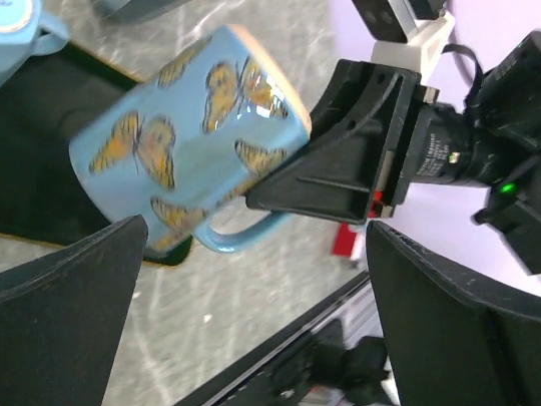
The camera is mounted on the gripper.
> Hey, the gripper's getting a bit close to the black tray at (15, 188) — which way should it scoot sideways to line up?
left
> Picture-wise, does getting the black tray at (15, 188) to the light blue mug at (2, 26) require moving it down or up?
up
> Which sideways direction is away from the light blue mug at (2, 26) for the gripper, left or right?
right
